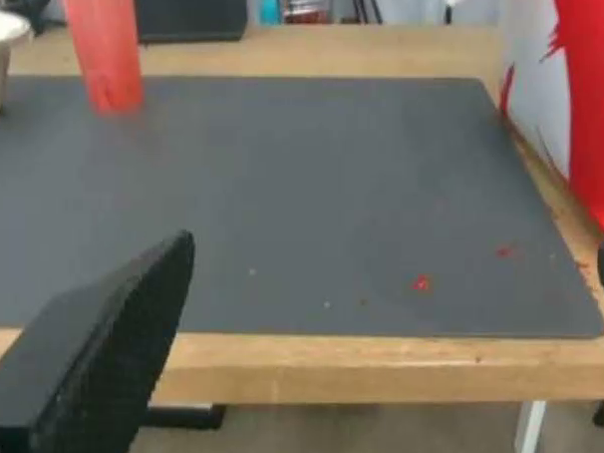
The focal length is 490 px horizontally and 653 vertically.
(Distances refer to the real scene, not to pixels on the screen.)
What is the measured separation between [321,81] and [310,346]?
0.404 metres

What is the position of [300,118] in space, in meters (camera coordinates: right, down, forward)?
(0.000, -0.089, 0.541)

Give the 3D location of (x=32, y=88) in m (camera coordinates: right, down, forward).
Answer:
(-0.334, -0.129, 0.648)

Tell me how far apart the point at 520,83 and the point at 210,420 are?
1.030 metres

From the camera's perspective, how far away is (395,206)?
38.7 cm

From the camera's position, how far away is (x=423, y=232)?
35.4 centimetres

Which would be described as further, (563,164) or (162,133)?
(162,133)

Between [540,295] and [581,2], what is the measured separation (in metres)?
0.138

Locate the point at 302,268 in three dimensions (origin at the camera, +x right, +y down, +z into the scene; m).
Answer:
(0.001, 0.021, 0.330)

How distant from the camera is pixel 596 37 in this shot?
0.281 meters

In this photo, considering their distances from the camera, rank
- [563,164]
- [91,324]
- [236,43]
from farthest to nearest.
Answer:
[236,43]
[563,164]
[91,324]

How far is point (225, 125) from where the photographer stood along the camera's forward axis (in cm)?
53.3

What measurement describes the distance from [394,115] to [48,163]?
345mm

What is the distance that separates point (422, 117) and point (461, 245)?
216 millimetres

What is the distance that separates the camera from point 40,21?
86.3 centimetres

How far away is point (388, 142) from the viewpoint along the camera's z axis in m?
0.480

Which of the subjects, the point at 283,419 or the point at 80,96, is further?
the point at 283,419

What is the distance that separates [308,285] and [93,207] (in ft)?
0.651

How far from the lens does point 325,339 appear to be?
0.279 metres

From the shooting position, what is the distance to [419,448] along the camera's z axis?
1166 mm

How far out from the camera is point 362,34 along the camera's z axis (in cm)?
82.4

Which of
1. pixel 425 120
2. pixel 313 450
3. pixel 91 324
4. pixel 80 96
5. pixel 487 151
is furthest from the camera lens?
pixel 313 450

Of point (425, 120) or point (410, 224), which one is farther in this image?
point (425, 120)
